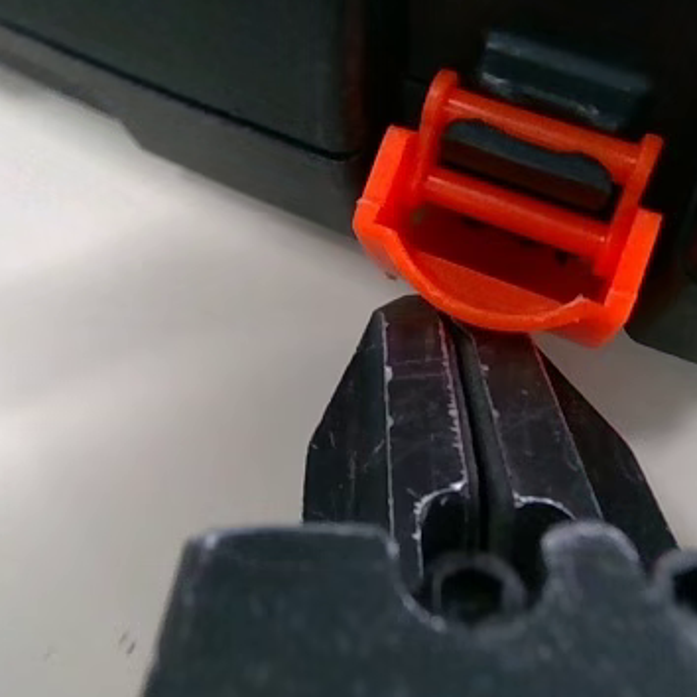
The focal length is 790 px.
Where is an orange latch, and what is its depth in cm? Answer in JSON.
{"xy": [414, 213], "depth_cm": 7.9}
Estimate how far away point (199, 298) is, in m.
0.11
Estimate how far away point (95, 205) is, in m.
0.12
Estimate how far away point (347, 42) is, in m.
0.08
